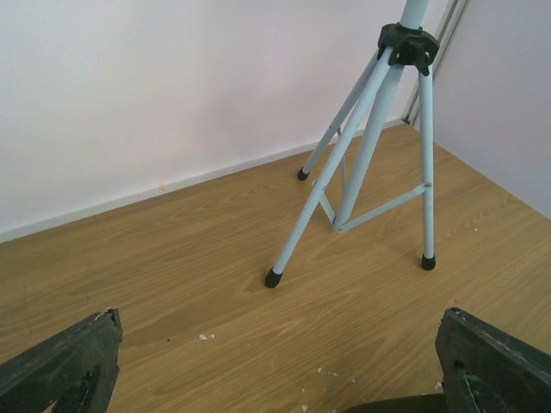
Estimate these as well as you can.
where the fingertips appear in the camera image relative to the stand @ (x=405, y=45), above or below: below
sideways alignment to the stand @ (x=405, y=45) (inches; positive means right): +4.7
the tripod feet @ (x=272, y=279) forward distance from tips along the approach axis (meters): 0.290
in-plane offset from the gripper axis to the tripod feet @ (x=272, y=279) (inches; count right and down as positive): -0.1, +7.9
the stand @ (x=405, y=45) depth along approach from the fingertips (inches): 10.7
